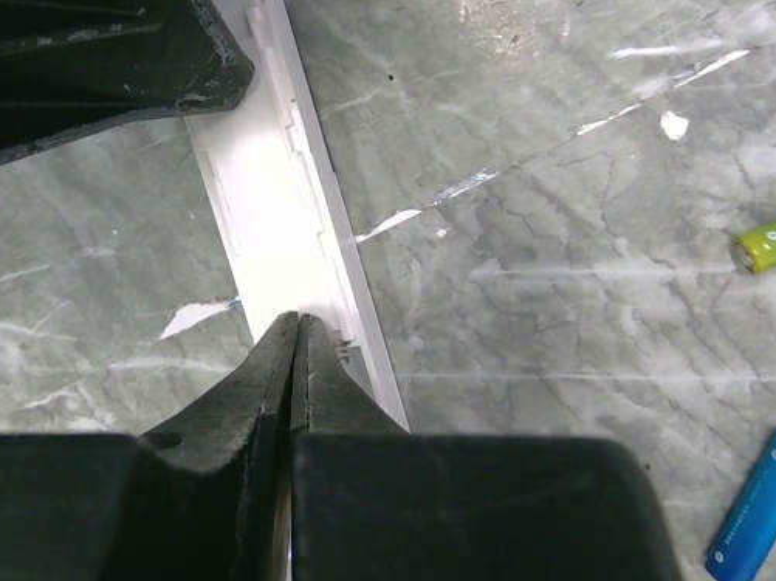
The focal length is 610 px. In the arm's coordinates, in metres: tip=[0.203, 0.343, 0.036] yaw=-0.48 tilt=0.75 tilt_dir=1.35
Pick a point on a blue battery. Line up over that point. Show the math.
Blue battery: at (762, 510)
Spot straight below the gripper: (324, 306)
Offset right in the picture: about 0.113 m
Offset up in the picture: about -0.044 m
Picture right, in the arm's axes = (cos(yaw), sin(yaw)) = (cos(-0.48), sin(-0.48)) = (0.887, -0.462)
Picture up, in the arm's axes = (-sin(yaw), cos(yaw)) = (0.462, 0.887)
Move = offset right * picture right + offset up * picture up = 0.113 * (0.887, -0.462) + (-0.044) * (0.462, 0.887) = (0.080, -0.091) m
Goal = tip + move = (0.203, 0.343) + (0.080, -0.091) = (0.283, 0.252) m
Distance to move = sqrt(0.080^2 + (-0.091)^2) = 0.121 m
Already lined up (within 0.02 m)? 0.121 >= 0.02, so no
